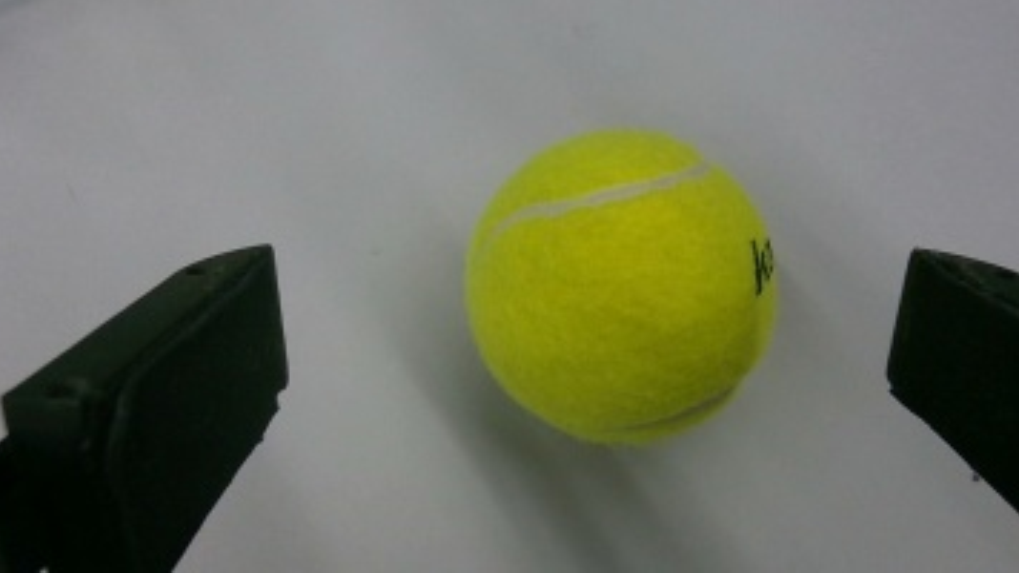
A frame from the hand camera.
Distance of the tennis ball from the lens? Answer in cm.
10.5
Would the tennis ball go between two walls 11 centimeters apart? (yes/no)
Yes
